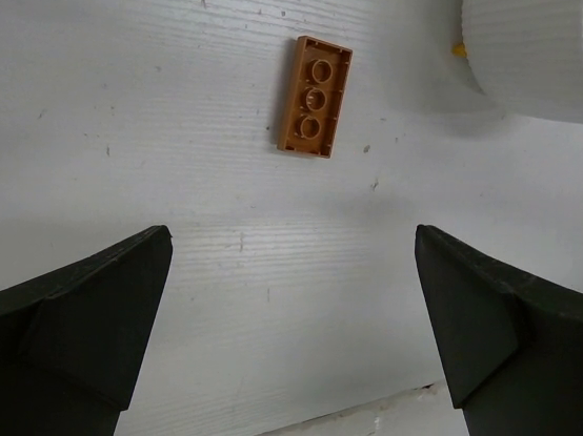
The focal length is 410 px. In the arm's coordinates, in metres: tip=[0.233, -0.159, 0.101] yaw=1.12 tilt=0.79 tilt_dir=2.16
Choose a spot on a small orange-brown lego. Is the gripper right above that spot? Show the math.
Small orange-brown lego: pixel (320, 62)
Going straight down, the gripper lands at: (220, 185)
Offset right in the picture ≈ 0.058 m
Offset up in the picture ≈ 0.067 m
Picture right, in the arm's axes = (cos(yaw), sin(yaw)) = (cos(1.12), sin(1.12)) = (0.436, 0.900)
Picture up, in the arm's axes = (-sin(yaw), cos(yaw)) = (-0.900, 0.436)
Move = offset right × picture right + offset up × picture up = 0.058 × (0.436, 0.900) + 0.067 × (-0.900, 0.436) = (-0.035, 0.081) m
Target = tip + move = (0.233, -0.159) + (-0.035, 0.081) = (0.198, -0.078) m
Length of the move = √((-0.035)² + 0.081²) = 0.088 m
Lined up (within 0.02 m)? 0.088 ≥ 0.02, so no
